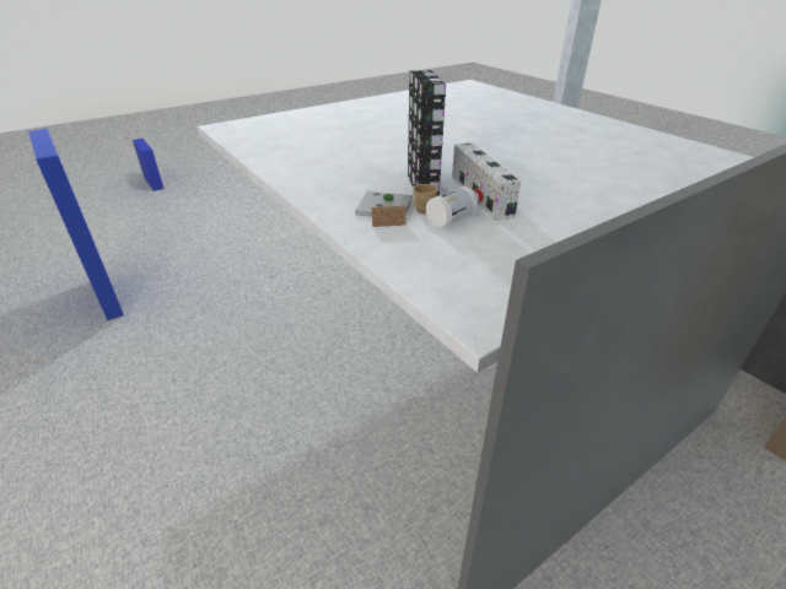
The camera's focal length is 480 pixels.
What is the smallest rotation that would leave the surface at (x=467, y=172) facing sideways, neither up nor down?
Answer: 0 degrees
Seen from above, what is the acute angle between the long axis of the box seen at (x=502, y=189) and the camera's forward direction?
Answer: 16 degrees
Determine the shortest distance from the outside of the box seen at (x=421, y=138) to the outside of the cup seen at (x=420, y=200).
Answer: 3.5 centimetres
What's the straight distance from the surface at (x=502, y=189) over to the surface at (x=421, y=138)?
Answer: 20.4 centimetres
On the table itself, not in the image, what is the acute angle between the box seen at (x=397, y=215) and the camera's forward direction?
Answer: 83 degrees
